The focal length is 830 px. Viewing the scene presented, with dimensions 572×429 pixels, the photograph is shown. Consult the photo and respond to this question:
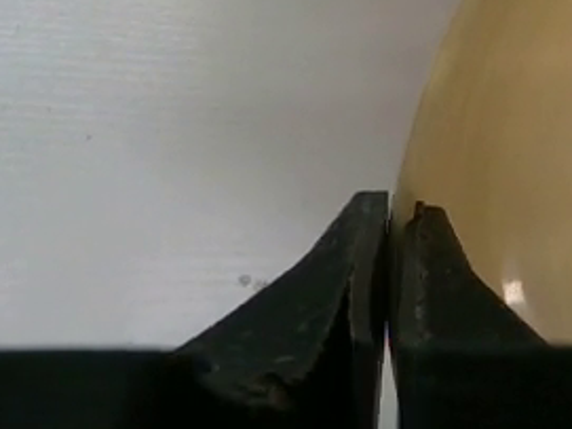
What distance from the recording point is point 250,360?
79mm

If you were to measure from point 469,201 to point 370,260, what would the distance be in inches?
2.13

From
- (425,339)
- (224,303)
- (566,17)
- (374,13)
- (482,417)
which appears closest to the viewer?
(482,417)

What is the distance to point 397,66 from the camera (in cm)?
24.8

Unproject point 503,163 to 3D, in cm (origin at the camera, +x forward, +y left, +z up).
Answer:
(15.9, -4.3, 1.0)

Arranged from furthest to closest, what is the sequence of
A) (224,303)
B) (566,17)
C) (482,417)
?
(224,303)
(566,17)
(482,417)

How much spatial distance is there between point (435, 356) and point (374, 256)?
0.252 feet

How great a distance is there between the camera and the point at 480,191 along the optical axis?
0.16 metres

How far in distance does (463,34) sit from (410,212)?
0.121 feet

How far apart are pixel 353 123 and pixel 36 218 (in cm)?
9.7

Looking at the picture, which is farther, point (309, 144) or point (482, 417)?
point (309, 144)

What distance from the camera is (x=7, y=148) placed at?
0.25m

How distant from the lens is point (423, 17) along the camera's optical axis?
0.798ft

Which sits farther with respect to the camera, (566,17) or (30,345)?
(30,345)

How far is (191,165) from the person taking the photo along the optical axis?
256 mm

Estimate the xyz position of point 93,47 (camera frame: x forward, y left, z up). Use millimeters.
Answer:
(244, 54, 48)

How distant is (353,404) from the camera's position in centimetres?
4.3

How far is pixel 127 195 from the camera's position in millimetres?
258

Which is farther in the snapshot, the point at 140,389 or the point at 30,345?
the point at 30,345

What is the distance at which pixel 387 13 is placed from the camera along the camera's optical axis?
0.24 metres

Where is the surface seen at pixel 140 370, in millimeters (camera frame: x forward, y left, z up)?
(36, 6, -6)

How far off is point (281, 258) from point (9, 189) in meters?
0.08
